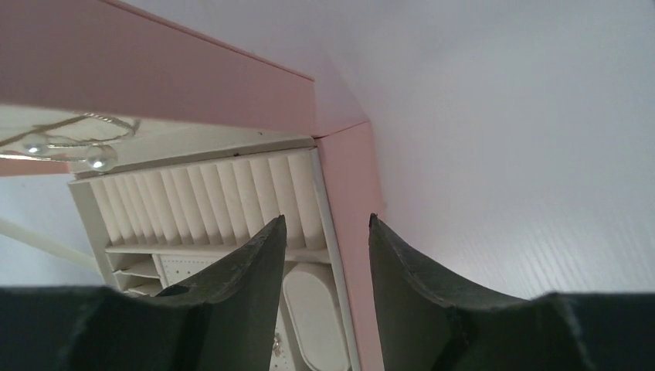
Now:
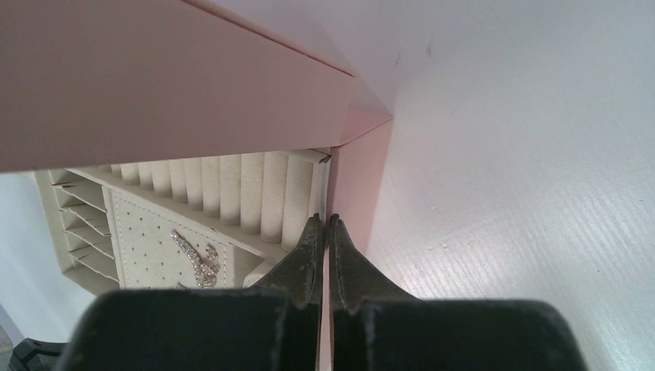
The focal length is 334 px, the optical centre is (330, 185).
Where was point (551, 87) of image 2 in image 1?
[463, 246]
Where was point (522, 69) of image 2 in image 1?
[446, 231]
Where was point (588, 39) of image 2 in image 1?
[487, 224]
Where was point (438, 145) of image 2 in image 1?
hidden
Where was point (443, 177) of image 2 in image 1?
hidden
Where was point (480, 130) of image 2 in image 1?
hidden
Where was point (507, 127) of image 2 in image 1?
hidden
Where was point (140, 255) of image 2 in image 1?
hidden
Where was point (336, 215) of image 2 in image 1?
on the gripper
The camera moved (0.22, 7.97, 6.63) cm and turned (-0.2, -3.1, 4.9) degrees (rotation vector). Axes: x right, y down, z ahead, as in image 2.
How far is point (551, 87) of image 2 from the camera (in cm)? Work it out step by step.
Same point in image 1: (463, 246)
Lens distortion: small
With the camera's turn undone = (463, 246) rotated by (0.2, 3.1, -4.9) degrees = (489, 234)
Disparity in y = 234 − 87 = 147 px
Pixels from centre = 234 − 185 = 49 px
Depth = (focal length × move down − pixels from centre × move ahead) / disparity = (334 × 7.97 − 49 × 6.63) / 147 = (2661.98 − 324.87) / 147 = 2337.11 / 147 = 15.9 cm
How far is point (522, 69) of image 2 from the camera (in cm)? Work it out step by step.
Same point in image 1: (446, 231)
Lens distortion: small
With the camera's turn undone = (446, 231) rotated by (0.2, 3.1, -4.9) degrees = (470, 220)
Disparity in y = 220 − 69 = 151 px
Pixels from centre = 220 − 185 = 35 px
Depth = (focal length × move down − pixels from centre × move ahead) / disparity = (334 × 7.97 − 35 × 6.63) / 151 = (2661.98 − 232.05) / 151 = 2429.93 / 151 = 16.1 cm
